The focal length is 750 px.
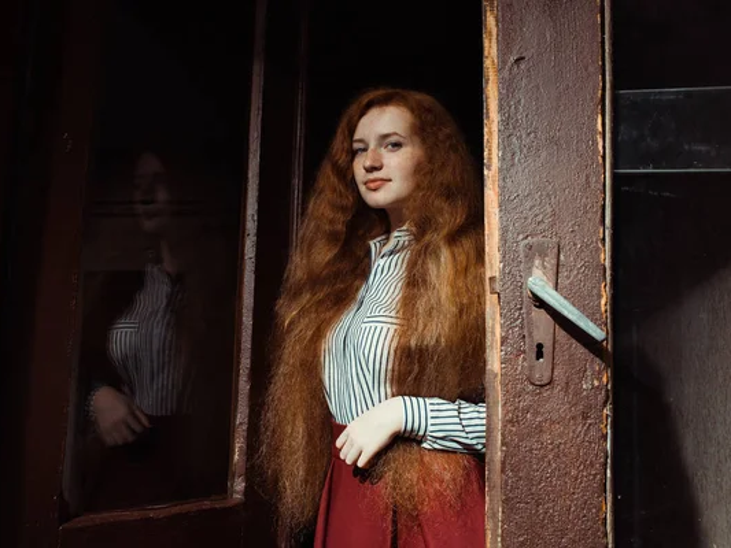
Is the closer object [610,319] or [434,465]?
[610,319]

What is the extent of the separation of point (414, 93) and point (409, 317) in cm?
56

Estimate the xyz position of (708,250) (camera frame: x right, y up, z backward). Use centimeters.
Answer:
(61, 4, -132)

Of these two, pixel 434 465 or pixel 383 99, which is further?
pixel 383 99

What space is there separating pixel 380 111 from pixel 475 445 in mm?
782

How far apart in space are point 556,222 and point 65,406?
3.06 ft

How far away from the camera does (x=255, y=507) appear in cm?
168

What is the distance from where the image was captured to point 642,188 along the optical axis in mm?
1315

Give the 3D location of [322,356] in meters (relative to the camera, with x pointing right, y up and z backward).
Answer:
(-0.09, -0.18, -1.64)

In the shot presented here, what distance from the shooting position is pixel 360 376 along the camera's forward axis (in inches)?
59.9

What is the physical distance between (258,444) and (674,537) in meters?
0.89

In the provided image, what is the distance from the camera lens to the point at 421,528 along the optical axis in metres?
1.43

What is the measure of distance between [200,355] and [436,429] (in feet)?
1.98

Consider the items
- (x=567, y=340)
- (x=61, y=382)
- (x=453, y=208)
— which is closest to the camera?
(x=567, y=340)

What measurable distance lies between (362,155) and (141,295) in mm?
583

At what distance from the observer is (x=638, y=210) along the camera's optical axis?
1314 mm

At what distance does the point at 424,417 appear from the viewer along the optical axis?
55.8 inches

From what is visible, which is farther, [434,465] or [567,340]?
[434,465]

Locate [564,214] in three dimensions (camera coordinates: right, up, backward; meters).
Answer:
(0.31, 0.09, -1.15)

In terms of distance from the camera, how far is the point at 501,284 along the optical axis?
3.80ft

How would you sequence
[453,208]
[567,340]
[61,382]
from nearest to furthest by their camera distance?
[567,340], [61,382], [453,208]

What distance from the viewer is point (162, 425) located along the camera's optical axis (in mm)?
1641

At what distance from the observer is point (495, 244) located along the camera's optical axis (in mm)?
1174
